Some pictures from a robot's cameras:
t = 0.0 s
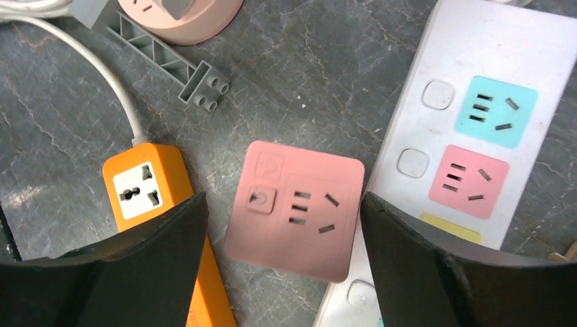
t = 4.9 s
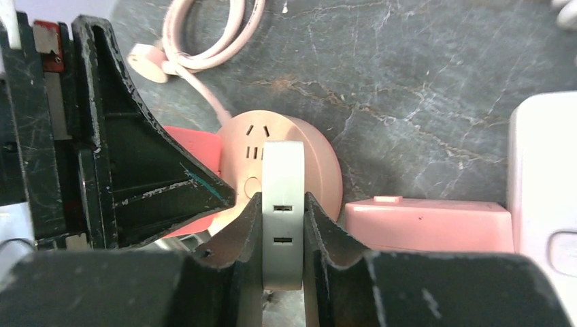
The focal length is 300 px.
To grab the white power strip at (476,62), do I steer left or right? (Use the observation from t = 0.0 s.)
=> right
